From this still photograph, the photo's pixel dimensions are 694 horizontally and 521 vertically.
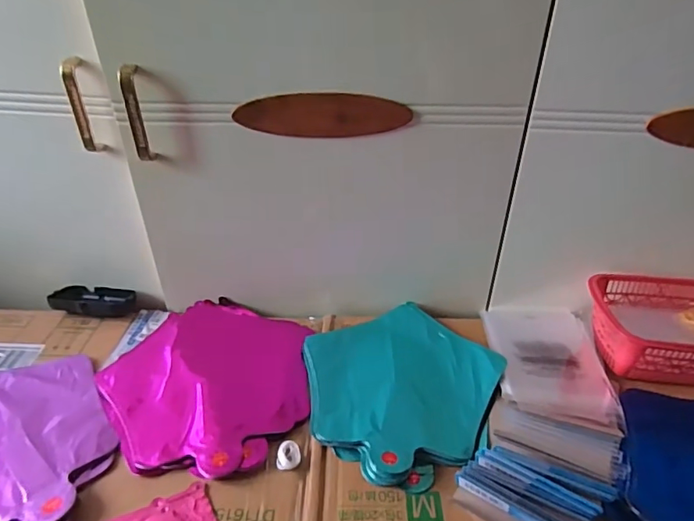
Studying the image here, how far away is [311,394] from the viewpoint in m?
0.581

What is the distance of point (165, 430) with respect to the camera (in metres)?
0.538

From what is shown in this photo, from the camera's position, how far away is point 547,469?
1.547 feet

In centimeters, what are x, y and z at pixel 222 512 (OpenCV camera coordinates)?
(-11.6, 23.6, 47.1)

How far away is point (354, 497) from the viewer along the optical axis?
48.3 centimetres

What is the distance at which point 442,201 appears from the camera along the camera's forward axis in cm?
73.8

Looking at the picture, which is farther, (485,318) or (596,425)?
(485,318)

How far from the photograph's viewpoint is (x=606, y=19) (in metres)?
0.622

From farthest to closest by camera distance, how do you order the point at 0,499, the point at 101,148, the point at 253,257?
the point at 253,257
the point at 101,148
the point at 0,499

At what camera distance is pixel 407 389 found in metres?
0.585

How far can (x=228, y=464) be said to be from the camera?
50.3 centimetres

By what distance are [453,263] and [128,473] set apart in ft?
1.598

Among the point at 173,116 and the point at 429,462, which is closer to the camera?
the point at 429,462

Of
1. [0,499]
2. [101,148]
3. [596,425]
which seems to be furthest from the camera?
[101,148]

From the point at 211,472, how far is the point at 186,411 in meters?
0.086

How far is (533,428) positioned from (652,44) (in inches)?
18.85

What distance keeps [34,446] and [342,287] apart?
0.412 m

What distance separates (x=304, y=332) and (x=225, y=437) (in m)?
0.182

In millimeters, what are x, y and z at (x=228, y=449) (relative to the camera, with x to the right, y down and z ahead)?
(-121, 193, 516)

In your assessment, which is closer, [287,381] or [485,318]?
[287,381]

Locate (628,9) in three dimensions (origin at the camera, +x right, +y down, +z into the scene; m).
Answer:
(0.338, -0.301, 0.606)

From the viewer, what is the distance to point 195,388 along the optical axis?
0.583m

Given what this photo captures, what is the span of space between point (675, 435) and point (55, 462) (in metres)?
0.655
